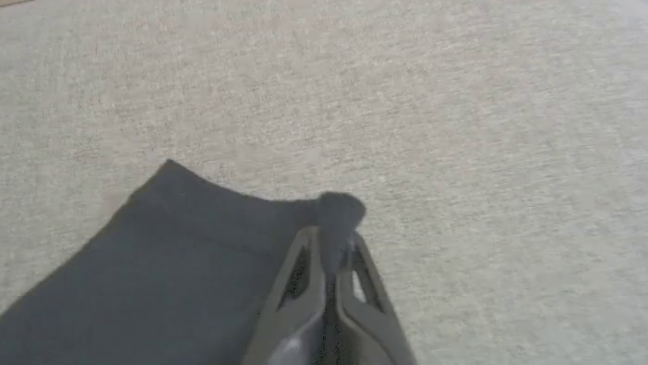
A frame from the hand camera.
Operator: Could you estimate how far the point at (543, 274) is from the camera? Use a full sentence.
Robot: The distance from the camera to the point at (543, 274) comes out to 142 millimeters.
Operator: The point at (307, 144) to the point at (12, 71), how far? Use a full sentence.
Robot: The distance of the point at (307, 144) from the point at (12, 71) is about 125 millimeters.
Operator: Compute the depth of the point at (12, 71) in camera coordinates. Use a full sentence.
Robot: Seen from the camera, the point at (12, 71) lies at a depth of 178 millimeters.
Operator: Which is closer to the camera if you compare the point at (490, 334) and the point at (543, 139)? Use a full sentence.
Robot: Between the point at (543, 139) and the point at (490, 334), the nearer to the camera turns out to be the point at (490, 334).
Operator: What's the distance to the point at (66, 364) from the camera position? Use a full sentence.
Robot: The estimated depth of the point at (66, 364) from the camera is 122 millimeters.
Operator: Checking: how far is the point at (307, 144) from my camera right now? Use a full sentence.
Robot: The estimated depth of the point at (307, 144) from the camera is 162 millimeters.
Operator: Checking: how far is the point at (258, 7) from my camera right now? Use a full sentence.
Robot: Along the camera's viewing axis, the point at (258, 7) is 201 millimeters out.
Operator: How far off is the point at (543, 139) from the point at (543, 274)? Use a full sentence.
Robot: The point at (543, 139) lies at a distance from the point at (543, 274) of about 53 millimeters.
